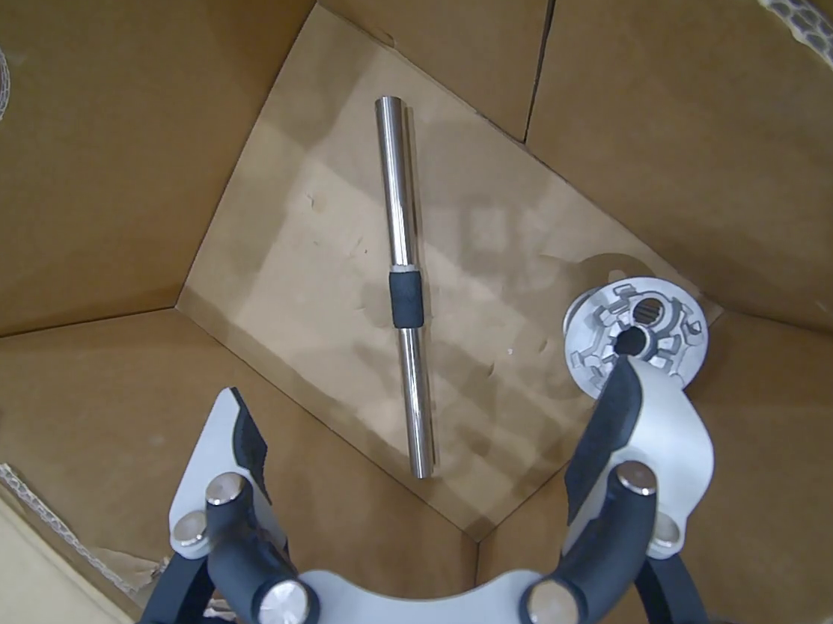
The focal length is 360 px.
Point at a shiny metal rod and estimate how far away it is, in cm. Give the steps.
Pixel: (403, 250)
Edge pixels: (390, 97), (421, 478)
Apparent size = √((421 - 390)² + (478 - 97)²) = 382 px
Physical size ≈ 22.6 cm
Depth = focal length · physical size / apparent size = 360 · 22.6 / 382 = 21.3 cm
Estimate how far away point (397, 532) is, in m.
0.23
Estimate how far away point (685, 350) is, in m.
0.17
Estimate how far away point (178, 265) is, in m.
0.23
